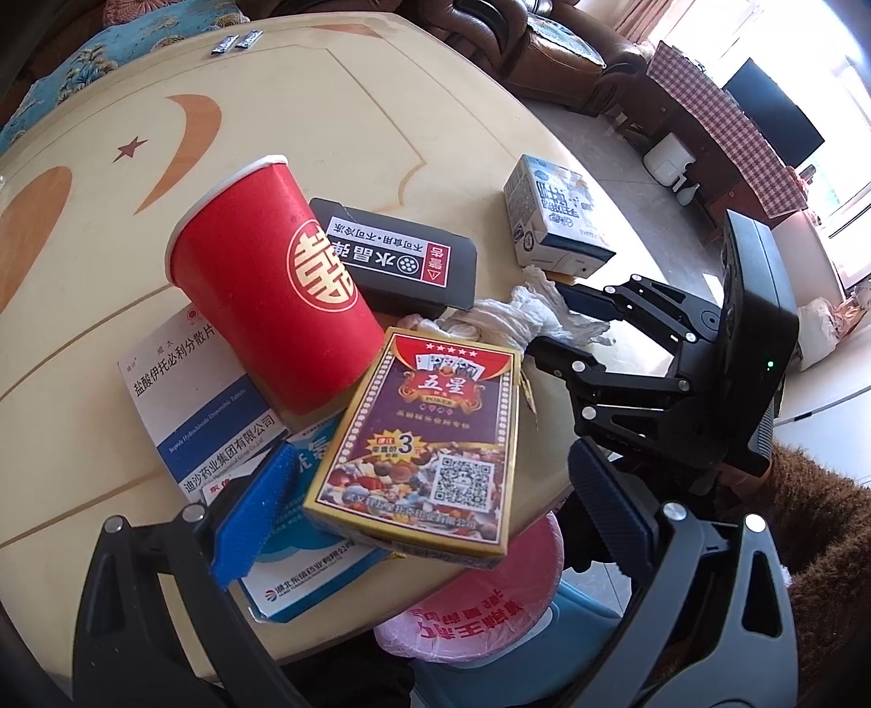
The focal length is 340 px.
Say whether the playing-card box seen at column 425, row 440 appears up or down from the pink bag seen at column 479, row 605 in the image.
Up.
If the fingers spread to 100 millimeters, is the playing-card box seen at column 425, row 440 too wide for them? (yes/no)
No.
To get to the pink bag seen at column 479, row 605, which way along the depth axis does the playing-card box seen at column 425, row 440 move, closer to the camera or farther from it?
Farther.
